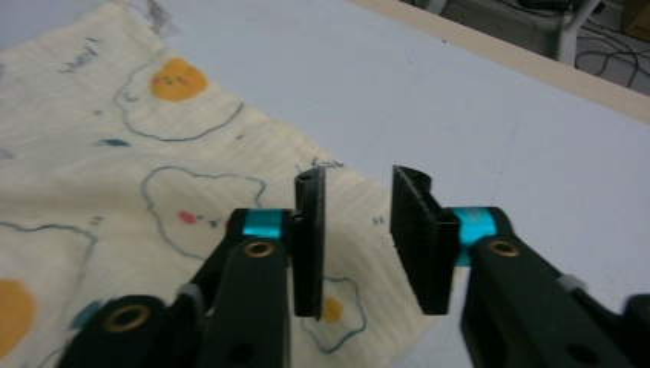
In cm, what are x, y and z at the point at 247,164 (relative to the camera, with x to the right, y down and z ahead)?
(-4.0, -1.0, 17.3)

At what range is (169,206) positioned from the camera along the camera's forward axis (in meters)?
0.151

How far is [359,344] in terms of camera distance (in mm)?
130

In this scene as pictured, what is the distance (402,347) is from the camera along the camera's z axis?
13.1 centimetres

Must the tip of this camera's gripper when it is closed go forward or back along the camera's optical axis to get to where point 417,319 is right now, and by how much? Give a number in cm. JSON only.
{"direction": "forward", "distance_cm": 2.5}

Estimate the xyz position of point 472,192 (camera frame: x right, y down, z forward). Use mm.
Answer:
(79, 5, 178)

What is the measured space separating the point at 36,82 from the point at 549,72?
348 millimetres

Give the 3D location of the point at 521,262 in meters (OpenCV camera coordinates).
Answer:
(0.038, 0.015, 0.063)

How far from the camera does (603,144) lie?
0.685 feet

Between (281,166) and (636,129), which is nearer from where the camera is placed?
(281,166)

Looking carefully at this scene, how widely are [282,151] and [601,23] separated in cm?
218.1

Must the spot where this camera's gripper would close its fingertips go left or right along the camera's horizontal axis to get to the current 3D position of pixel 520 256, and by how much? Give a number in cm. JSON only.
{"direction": "right", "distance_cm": 3.0}

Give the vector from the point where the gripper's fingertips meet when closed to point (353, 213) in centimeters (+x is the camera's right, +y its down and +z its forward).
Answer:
(0.5, 0.8, 4.7)

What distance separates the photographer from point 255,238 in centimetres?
7.2

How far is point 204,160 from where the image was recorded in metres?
0.172

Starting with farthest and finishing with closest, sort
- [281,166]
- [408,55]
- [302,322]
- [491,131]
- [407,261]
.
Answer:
[408,55] > [491,131] > [281,166] > [302,322] > [407,261]

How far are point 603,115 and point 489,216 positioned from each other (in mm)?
218

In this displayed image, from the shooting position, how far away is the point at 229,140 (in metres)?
0.182

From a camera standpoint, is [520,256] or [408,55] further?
[408,55]

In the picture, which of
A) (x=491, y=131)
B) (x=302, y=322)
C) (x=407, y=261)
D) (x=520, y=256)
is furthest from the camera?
(x=491, y=131)

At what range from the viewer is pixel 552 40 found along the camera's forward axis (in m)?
1.519

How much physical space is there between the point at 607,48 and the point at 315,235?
2058 millimetres

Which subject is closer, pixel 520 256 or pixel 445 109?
pixel 520 256

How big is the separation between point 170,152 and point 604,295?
0.220 metres

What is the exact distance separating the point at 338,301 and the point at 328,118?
106 mm

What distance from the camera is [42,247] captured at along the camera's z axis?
13.9 centimetres

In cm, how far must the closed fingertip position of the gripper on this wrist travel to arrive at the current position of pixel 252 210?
4.0
